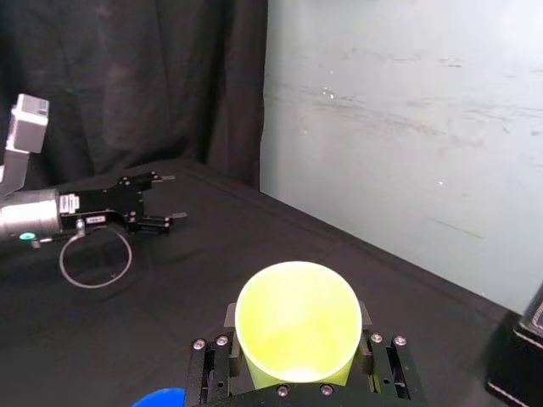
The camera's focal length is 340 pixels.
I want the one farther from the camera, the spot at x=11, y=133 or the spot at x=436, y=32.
the spot at x=436, y=32
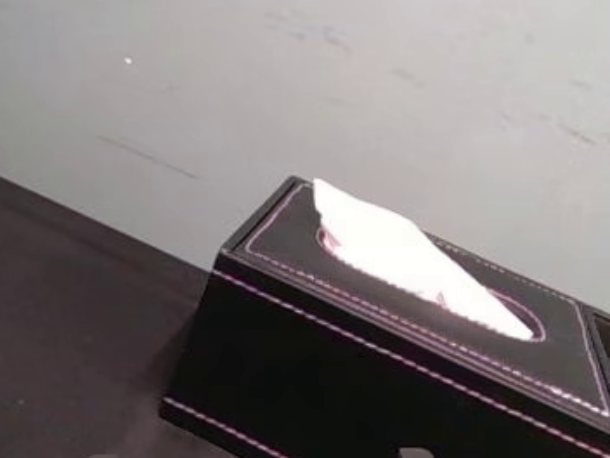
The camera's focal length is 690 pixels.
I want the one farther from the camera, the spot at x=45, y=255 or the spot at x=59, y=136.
the spot at x=59, y=136
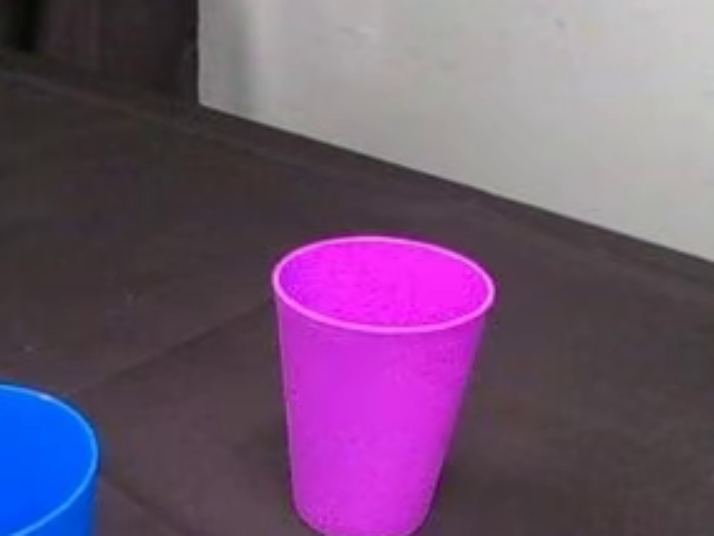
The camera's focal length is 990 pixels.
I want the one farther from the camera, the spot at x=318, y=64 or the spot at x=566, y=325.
the spot at x=318, y=64
